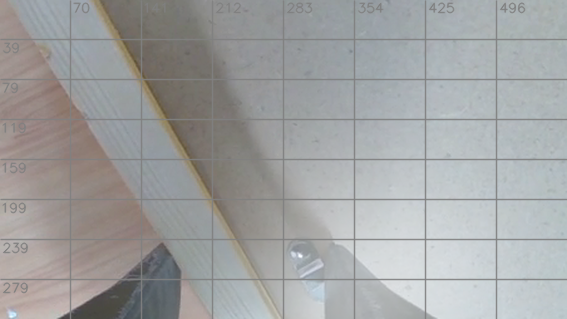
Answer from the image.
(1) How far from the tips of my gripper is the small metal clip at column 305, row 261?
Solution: 1.7 cm from the fingertips.
